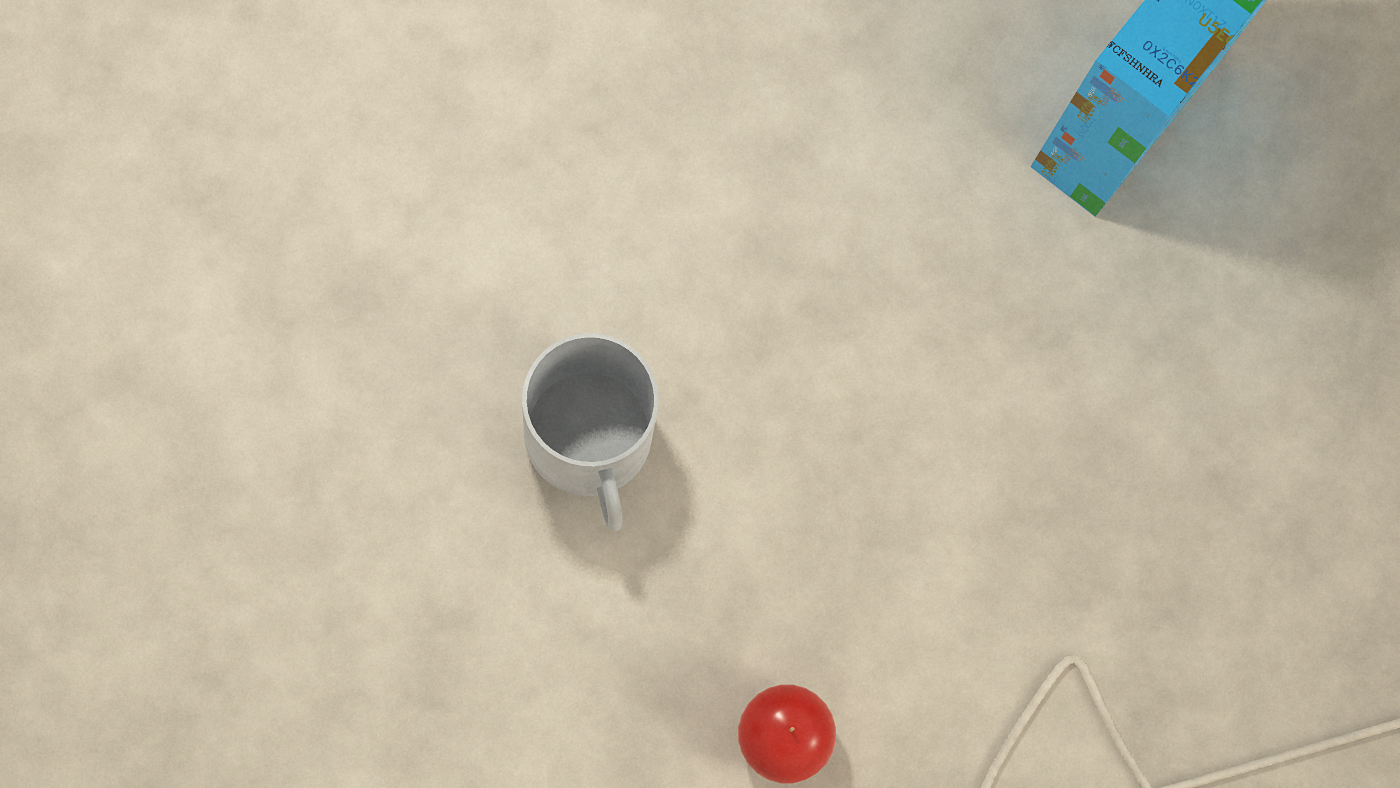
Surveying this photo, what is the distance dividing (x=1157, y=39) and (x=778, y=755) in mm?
539

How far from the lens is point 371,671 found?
1759mm

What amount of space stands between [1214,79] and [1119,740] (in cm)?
50.2

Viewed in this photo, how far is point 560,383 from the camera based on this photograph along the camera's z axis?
1.81 m

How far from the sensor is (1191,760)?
177.8 centimetres

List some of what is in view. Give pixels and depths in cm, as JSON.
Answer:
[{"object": "mug", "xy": [590, 417], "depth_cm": 180.2}]

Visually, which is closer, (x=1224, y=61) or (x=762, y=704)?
(x=762, y=704)

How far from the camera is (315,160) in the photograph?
1.84m

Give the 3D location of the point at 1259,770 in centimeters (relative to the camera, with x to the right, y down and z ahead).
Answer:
(39.5, 26.6, 178.0)

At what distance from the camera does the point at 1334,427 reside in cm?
183.7

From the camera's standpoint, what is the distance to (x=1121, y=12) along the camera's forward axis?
6.222 ft

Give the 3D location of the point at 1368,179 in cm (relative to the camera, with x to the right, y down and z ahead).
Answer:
(49.9, -16.0, 187.9)

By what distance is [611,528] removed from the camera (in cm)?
172.6

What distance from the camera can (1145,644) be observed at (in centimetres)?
179.4

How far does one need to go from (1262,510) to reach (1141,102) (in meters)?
0.35

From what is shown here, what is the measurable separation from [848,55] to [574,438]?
0.36m

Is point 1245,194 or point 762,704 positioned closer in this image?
point 762,704
